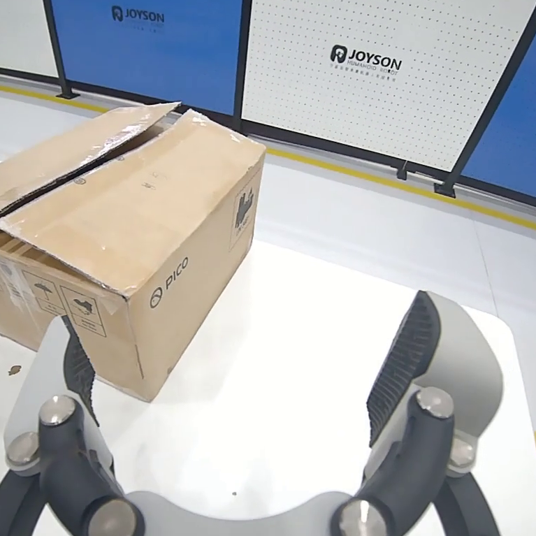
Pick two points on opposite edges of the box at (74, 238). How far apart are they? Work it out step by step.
Actual size ~ 31.4 cm
Opposite edges: (23, 343), (140, 106)
Apparent size = sqrt((140 - 23)**2 + (343 - 106)**2) = 264 px
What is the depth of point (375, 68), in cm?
195.0
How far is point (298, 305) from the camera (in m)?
0.476
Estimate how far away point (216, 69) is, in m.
2.228
